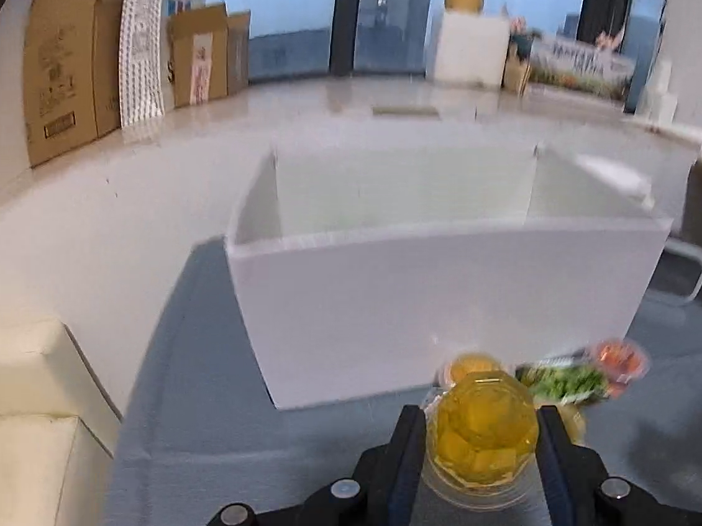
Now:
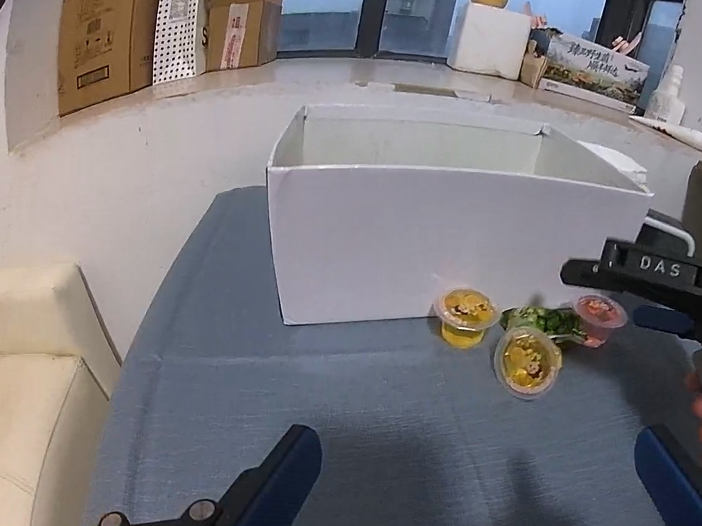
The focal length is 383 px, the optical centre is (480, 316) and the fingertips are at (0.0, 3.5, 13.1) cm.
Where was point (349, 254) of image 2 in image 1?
[338, 335]
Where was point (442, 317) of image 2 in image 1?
[449, 389]
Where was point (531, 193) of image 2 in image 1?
[534, 242]
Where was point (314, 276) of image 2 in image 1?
[298, 358]
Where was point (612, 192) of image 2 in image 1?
[625, 229]
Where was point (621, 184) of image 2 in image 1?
[630, 212]
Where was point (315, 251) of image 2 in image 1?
[299, 337]
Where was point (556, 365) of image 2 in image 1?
[579, 430]
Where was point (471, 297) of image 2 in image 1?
[479, 364]
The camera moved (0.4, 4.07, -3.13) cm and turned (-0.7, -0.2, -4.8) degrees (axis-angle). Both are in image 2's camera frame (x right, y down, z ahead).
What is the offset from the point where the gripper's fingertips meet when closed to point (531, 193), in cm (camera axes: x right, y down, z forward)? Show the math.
Same point in image 1: (534, 242)
Lens distortion: too large to triangulate
Depth ≈ 24.2 cm
Right of the camera ≈ 3.3 cm
Down from the camera ≈ -8.2 cm
From the fingertips = (right, down, depth) - fingertips = (3.3, -8.2, 24.2) - (0.0, 3.5, 13.1) = (3.3, -11.7, 11.1) cm
Would the fingertips close on that exact spot? no
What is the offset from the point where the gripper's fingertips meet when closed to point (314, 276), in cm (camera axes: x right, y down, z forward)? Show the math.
Same point in image 1: (298, 358)
Lens distortion: too large to triangulate
Depth ≈ 23.4 cm
Right of the camera ≈ -10.9 cm
Down from the camera ≈ -2.7 cm
From the fingertips = (right, down, depth) - fingertips = (-10.9, -2.7, 23.4) - (0.0, 3.5, 13.1) = (-10.9, -6.2, 10.3) cm
Would the fingertips close on that exact spot? no
